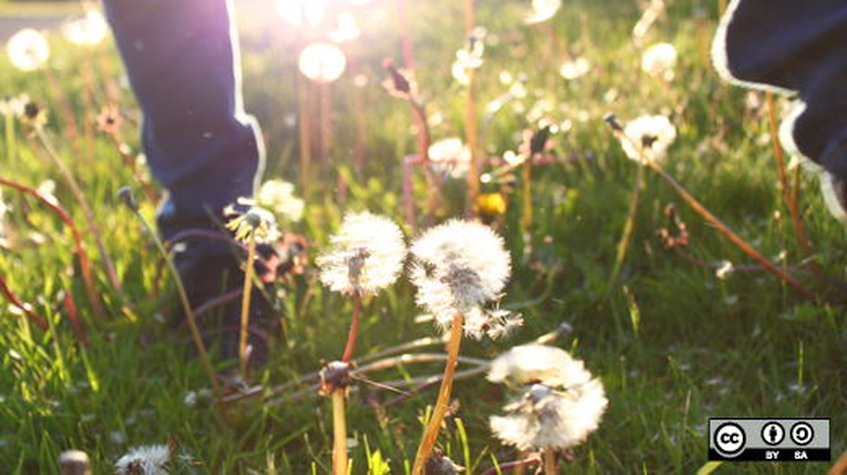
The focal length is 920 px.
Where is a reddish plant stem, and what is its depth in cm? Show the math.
Pixel: (717, 222)
Opposite edges: (613, 129), (816, 301)
Apparent size = √((816 − 613)² + (301 − 129)²) = 266 px
True size ≈ 15.2 cm
Distance = focal length × true size ÷ apparent size = 920 × 15.2 ÷ 266 = 52.6 cm
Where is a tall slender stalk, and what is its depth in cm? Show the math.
Pixel: (183, 300)
Opposite edges: (127, 187), (230, 425)
Apparent size = √((230 − 127)² + (425 − 187)²) = 259 px
True size ≈ 12.1 cm
Distance = focal length × true size ÷ apparent size = 920 × 12.1 ÷ 259 = 43.0 cm
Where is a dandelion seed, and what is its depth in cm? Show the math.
Pixel: (548, 399)
Opposite edges: (499, 357), (588, 433)
Apparent size = √((588 − 499)² + (433 − 357)²) = 117 px
True size ≈ 4.3 cm
Distance = focal length × true size ÷ apparent size = 920 × 4.3 ÷ 117 = 33.8 cm
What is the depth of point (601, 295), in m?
0.590
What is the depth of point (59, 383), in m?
0.523
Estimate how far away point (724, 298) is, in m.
0.560
